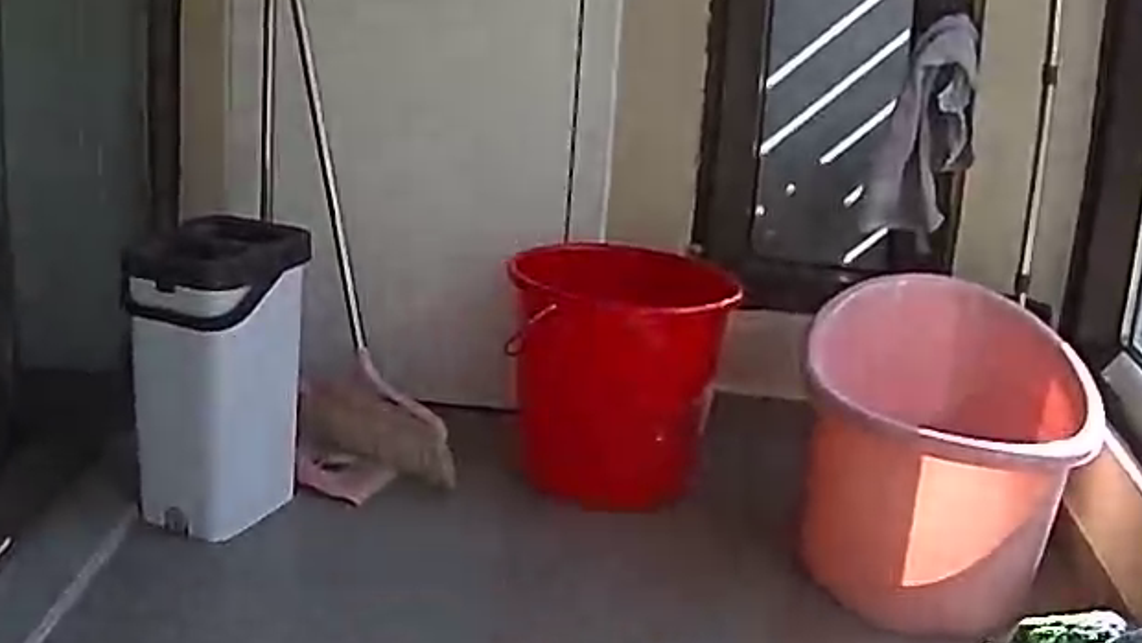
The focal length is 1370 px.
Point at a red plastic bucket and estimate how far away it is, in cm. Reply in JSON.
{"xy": [623, 376], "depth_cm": 187.2}
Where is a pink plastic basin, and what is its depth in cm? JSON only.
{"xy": [945, 450], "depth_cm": 152.3}
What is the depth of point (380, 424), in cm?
201.9
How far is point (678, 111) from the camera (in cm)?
206.9
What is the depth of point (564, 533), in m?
1.894
